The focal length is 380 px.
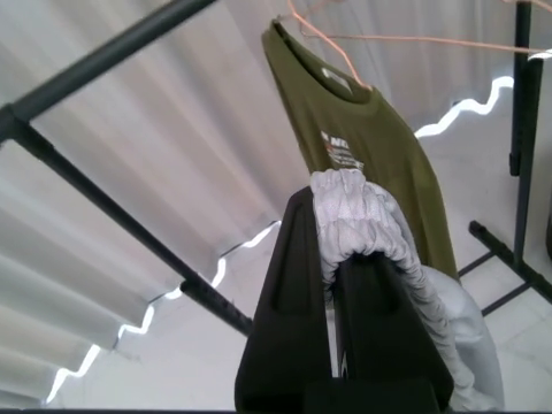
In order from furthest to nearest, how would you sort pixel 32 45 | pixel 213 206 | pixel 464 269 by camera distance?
pixel 213 206
pixel 464 269
pixel 32 45

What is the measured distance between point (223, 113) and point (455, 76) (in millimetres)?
1006

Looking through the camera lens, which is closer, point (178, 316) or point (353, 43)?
point (353, 43)

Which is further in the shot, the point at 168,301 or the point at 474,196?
the point at 168,301

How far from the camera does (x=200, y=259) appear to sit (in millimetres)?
1583

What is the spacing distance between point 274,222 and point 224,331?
0.49 m

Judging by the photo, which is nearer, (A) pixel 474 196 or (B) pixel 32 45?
(B) pixel 32 45

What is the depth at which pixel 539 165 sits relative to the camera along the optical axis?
1.31m

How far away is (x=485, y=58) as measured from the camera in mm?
1509

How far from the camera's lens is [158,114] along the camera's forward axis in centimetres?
116.7

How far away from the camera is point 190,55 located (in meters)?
1.09

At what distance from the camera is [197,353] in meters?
1.46

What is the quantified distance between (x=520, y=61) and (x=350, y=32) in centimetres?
67.8

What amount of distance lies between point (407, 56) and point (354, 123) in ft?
3.33

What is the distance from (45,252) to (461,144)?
5.436 feet

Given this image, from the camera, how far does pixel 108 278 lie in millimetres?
1466

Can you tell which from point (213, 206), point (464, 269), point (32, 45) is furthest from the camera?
point (213, 206)

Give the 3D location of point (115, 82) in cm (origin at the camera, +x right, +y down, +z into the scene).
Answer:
(-45.7, -35.6, 106.8)

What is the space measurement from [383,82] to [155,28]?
1.11m

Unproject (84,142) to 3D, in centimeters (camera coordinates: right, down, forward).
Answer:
(-57.7, -19.6, 113.1)

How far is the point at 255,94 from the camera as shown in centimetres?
124.3

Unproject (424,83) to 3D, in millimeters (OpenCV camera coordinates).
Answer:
(606, -501, 1479)

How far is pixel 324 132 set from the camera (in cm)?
59.7
